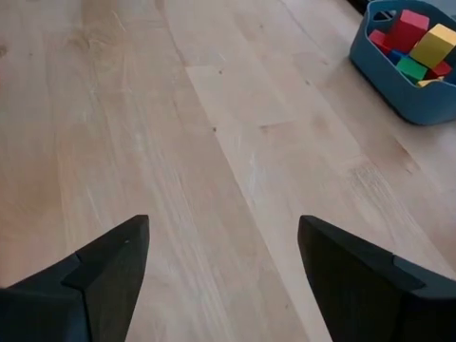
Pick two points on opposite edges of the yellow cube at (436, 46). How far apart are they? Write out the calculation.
Real span ≈ 3.1 cm
Edges: (424, 34), (446, 55)
Apparent span = √((446 - 424)² + (55 - 34)²) = 30 px
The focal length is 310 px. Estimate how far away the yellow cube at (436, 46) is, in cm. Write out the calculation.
Depth = focal length · real span / apparent span = 310 · 3.1 / 30 = 32.0 cm
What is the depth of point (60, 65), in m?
0.314
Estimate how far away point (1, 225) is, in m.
0.217
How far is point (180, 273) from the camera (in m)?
0.215
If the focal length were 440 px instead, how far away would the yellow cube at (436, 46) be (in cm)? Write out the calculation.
Depth = focal length · real span / apparent span = 440 · 3.1 / 30 = 45.5 cm
